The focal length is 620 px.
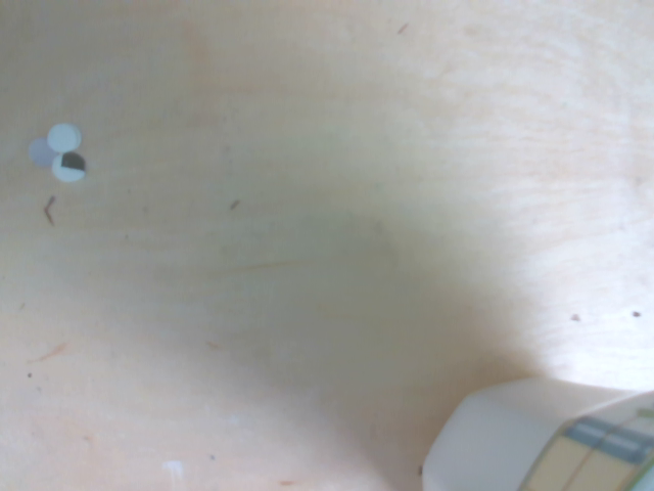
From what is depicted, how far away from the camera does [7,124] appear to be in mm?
168

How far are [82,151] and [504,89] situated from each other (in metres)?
0.12

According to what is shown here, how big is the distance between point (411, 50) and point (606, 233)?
0.08 metres

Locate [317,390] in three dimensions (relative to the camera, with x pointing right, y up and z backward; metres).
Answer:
(-0.003, -0.043, -0.180)

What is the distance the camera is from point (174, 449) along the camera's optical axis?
17.9 centimetres

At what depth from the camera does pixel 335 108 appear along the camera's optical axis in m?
0.17

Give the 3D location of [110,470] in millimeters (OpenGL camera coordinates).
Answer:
(-62, -66, -178)

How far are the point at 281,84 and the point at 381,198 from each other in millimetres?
42

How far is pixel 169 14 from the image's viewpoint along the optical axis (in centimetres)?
16.8

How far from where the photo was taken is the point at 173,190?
0.17 metres

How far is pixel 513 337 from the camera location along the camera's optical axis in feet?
0.60

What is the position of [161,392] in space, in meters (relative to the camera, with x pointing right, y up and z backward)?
(-0.047, -0.043, -0.177)

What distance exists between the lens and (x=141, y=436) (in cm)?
17.8

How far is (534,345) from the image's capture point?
0.598 feet

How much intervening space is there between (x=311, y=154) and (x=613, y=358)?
107 millimetres

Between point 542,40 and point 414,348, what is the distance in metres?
0.09

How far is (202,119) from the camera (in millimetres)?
171
